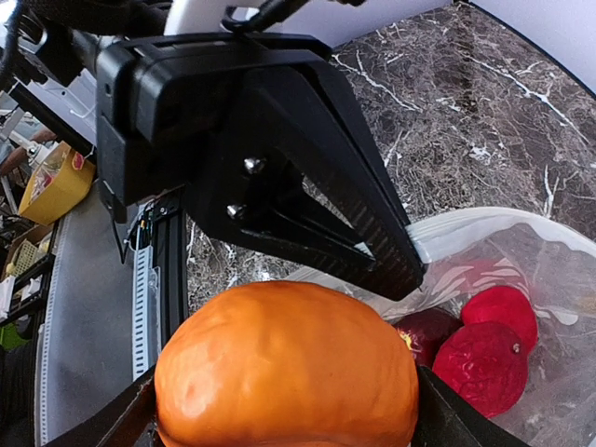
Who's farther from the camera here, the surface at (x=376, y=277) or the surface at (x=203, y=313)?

the surface at (x=376, y=277)

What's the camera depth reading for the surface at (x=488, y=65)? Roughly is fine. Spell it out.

four hundred sixteen millimetres

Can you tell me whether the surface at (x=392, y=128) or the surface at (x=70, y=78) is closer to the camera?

the surface at (x=70, y=78)

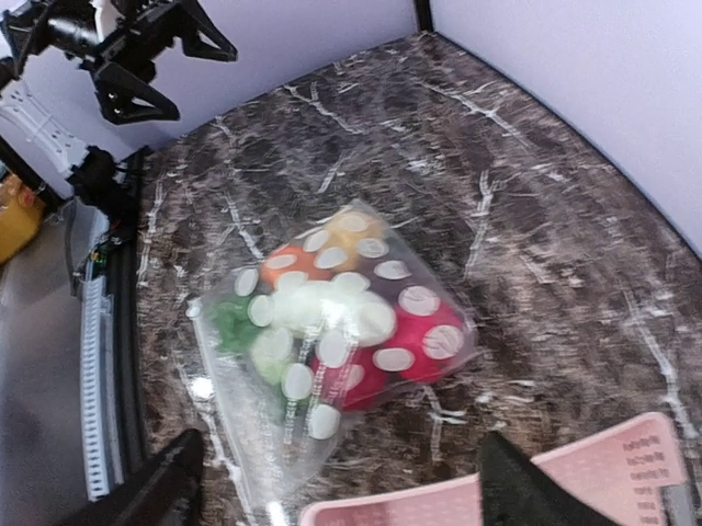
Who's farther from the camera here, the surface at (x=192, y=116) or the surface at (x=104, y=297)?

the surface at (x=192, y=116)

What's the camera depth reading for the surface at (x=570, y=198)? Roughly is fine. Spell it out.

four hundred twelve millimetres

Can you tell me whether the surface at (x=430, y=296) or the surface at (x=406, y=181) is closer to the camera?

the surface at (x=430, y=296)

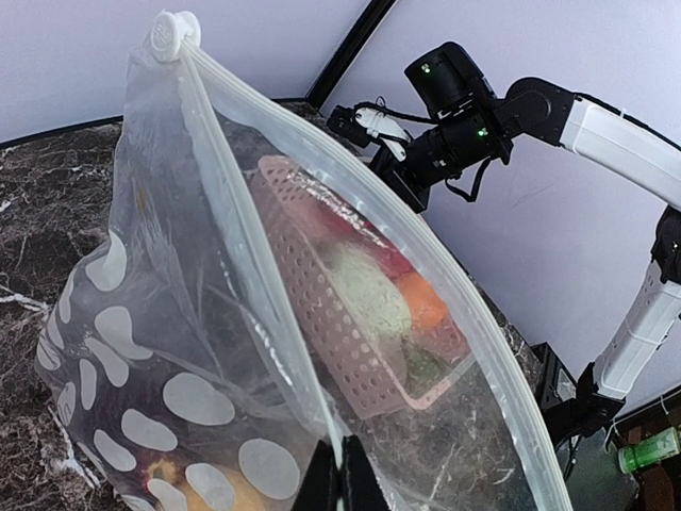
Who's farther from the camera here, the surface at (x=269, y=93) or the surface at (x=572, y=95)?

the surface at (x=269, y=93)

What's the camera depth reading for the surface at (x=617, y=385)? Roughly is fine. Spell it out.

three hundred seventy-one millimetres

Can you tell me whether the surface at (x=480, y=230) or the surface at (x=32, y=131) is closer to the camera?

the surface at (x=32, y=131)

